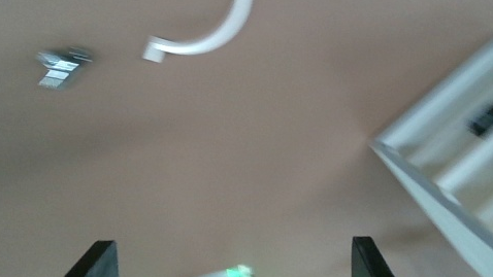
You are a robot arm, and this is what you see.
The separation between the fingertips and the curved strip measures 0.375 meters.
